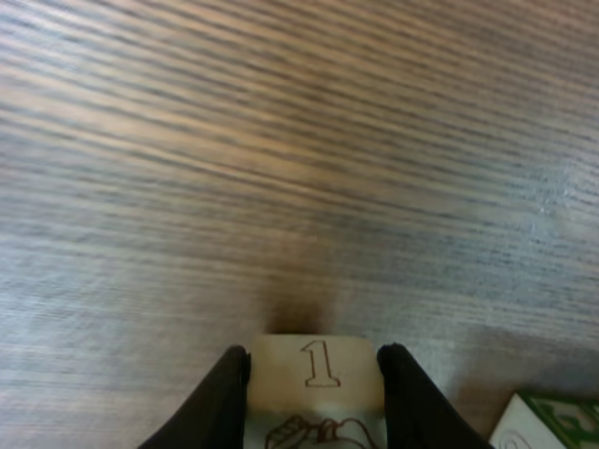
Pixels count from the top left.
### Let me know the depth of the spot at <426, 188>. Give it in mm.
approx. 111 mm

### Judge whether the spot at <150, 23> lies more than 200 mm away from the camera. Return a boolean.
false

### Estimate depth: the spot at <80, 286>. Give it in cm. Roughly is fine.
approx. 11 cm

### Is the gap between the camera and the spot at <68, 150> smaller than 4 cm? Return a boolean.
false

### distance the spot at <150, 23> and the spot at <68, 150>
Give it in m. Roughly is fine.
approx. 0.03 m

